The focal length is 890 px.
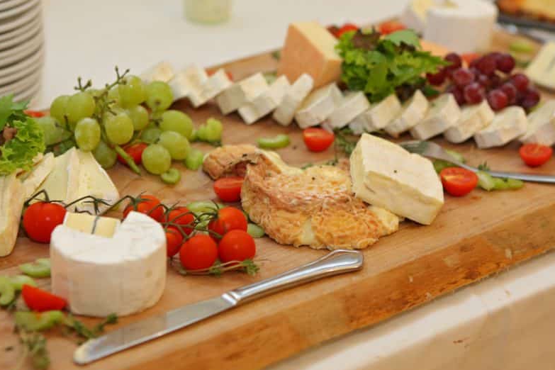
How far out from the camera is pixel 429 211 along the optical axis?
2015 millimetres

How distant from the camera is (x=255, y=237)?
1.96 m

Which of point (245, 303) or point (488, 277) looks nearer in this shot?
point (245, 303)

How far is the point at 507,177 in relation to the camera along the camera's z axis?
228cm

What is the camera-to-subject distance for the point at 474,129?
2502 mm

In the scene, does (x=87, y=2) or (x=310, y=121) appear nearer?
(x=310, y=121)

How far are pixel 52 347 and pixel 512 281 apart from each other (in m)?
1.07

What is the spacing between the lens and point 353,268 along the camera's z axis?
6.01 feet

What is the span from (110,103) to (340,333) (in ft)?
2.78

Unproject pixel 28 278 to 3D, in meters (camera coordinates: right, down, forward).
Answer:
(-0.47, 0.18, 1.69)

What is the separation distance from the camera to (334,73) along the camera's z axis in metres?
2.60

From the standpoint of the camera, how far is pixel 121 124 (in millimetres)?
2157

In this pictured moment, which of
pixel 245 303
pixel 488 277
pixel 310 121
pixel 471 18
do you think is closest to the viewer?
pixel 245 303

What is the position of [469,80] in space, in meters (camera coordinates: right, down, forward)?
(0.56, -0.31, 2.63)

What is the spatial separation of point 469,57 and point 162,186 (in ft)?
4.23

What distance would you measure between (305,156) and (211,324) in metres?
0.85

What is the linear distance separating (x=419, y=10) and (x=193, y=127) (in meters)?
1.23

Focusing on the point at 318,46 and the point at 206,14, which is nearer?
the point at 318,46

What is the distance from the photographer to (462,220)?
209 centimetres

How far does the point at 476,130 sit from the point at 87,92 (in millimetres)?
1074

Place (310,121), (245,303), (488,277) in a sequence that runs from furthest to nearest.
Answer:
1. (310,121)
2. (488,277)
3. (245,303)

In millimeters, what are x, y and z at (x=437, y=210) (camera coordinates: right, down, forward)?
(362, 57, 2019)

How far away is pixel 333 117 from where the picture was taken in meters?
2.49
